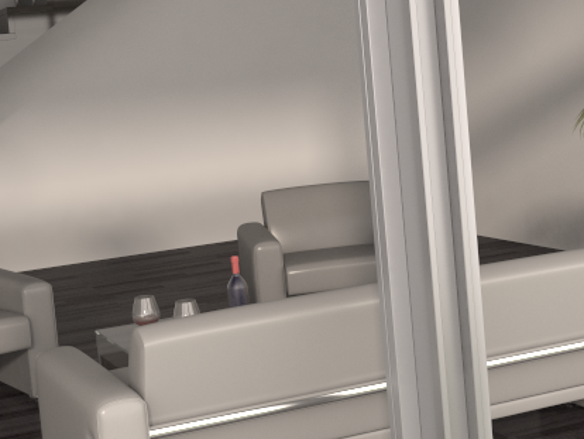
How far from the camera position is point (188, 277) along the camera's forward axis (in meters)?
8.62

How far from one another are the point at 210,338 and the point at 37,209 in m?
6.31

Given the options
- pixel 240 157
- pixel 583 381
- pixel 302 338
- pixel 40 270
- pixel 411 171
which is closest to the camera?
pixel 411 171

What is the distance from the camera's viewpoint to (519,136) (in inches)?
340

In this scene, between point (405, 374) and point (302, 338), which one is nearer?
point (405, 374)

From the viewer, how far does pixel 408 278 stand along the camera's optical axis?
3318mm

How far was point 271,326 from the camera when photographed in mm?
3612

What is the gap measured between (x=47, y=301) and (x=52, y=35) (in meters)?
4.38

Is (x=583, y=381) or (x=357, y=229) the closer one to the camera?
(x=583, y=381)

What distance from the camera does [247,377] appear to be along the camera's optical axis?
3.65 meters

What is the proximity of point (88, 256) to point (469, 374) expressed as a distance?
6810 mm

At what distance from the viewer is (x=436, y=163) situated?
10.6 feet

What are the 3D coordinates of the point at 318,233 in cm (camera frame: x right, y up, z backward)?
(14, -8, -683)

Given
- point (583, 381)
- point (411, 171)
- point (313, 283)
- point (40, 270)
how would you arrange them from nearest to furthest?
point (411, 171)
point (583, 381)
point (313, 283)
point (40, 270)

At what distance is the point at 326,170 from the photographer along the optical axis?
10.5 meters

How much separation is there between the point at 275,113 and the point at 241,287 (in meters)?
5.21

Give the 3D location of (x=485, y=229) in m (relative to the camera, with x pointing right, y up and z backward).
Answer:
(1.43, -0.07, -9.22)

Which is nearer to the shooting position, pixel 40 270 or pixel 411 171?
pixel 411 171

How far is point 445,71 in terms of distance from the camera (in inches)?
125

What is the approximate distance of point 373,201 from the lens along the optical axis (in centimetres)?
332

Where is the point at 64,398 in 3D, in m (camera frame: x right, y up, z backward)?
(-0.68, -0.53, -3.75)

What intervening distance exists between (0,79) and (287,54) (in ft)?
7.73

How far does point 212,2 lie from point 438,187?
7.05 m
